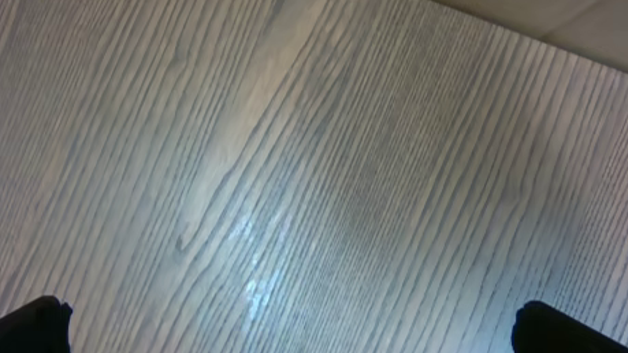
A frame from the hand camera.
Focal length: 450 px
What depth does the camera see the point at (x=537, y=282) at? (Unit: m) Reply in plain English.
The camera's distance to the point at (x=537, y=282) comes out to 0.340 metres.
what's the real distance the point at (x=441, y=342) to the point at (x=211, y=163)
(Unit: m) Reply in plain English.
distance from the point at (x=441, y=342) to the point at (x=211, y=163) is roughly 0.225 metres
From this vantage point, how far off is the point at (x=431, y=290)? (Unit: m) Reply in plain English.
The point at (x=431, y=290) has a depth from the camera of 0.344 metres.
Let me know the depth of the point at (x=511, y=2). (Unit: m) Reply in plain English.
Measured from the camera, the point at (x=511, y=2) is 0.342 metres away.
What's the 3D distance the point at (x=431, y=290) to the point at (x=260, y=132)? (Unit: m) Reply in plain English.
A straight line from the point at (x=431, y=290) to the point at (x=260, y=132) would be 0.180 metres long.
